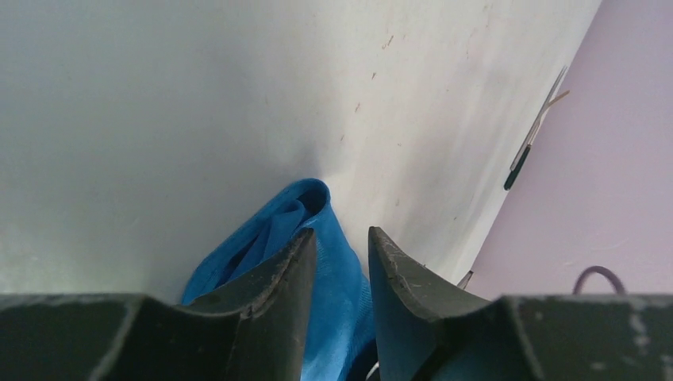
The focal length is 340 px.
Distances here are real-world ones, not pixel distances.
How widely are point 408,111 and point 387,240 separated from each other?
0.310 feet

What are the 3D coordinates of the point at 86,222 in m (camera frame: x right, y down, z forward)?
(-0.061, 0.007, 0.081)

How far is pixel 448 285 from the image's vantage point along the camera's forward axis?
0.273 ft

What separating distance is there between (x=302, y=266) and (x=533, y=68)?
0.395 m

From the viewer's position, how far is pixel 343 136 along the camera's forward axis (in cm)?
15.0

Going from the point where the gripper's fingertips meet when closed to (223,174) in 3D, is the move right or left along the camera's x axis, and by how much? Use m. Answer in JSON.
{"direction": "left", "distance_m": 0.035}

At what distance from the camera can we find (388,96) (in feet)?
0.542

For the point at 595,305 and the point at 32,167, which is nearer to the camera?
the point at 595,305

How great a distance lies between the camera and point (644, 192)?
0.608m

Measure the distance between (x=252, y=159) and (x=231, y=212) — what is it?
0.020 m

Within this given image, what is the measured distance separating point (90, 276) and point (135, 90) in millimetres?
50

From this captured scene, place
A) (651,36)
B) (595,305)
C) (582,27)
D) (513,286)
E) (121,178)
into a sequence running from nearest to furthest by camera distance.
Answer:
(595,305), (121,178), (582,27), (651,36), (513,286)

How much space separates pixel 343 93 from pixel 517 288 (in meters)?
0.833

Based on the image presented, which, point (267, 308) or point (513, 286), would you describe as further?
point (513, 286)

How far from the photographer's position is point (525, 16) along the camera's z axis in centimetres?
27.7

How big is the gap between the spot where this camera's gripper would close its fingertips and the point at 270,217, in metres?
0.031

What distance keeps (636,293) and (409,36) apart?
772mm

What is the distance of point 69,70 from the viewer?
0.066 m

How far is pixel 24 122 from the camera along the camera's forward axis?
65 millimetres

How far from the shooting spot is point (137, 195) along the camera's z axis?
8.8 cm

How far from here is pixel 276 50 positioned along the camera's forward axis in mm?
102

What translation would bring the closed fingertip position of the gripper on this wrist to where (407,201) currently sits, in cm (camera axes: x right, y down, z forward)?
(5.3, -1.1, 10.2)

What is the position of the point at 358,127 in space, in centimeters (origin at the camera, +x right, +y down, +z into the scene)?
(0.9, -3.0, 15.6)

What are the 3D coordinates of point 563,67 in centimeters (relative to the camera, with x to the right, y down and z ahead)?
(36.8, -20.4, 55.1)

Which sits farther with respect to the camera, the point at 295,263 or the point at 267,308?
the point at 295,263

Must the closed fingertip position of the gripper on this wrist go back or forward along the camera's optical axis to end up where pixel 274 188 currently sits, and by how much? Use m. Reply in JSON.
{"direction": "back", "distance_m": 0.020}

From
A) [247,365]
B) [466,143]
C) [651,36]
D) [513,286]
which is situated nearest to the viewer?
[247,365]
